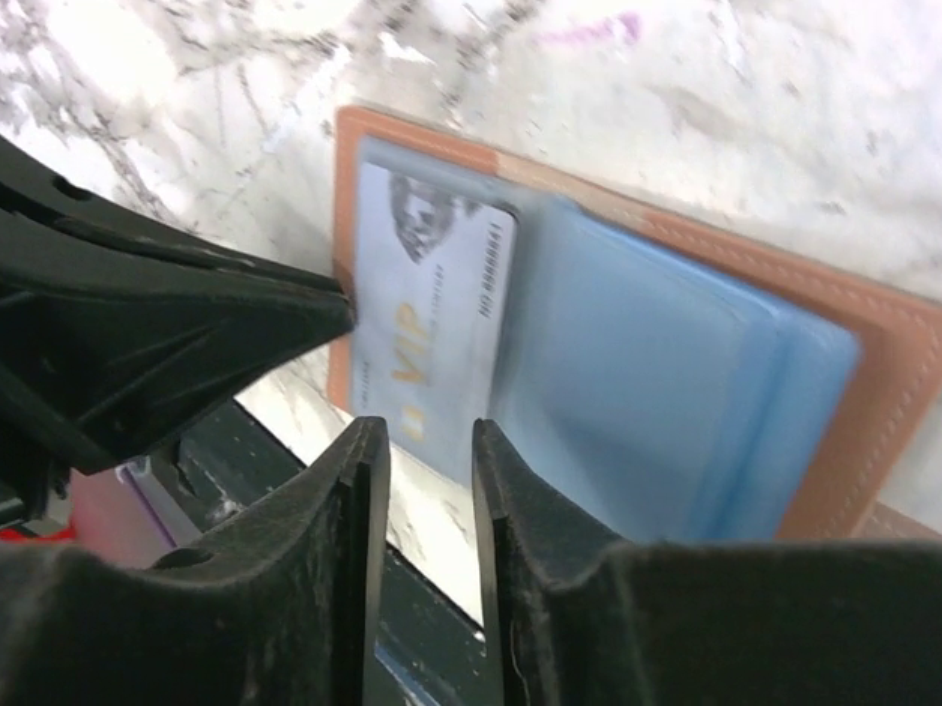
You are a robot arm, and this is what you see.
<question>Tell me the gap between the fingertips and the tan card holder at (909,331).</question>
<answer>The gap is 9.5 cm.</answer>
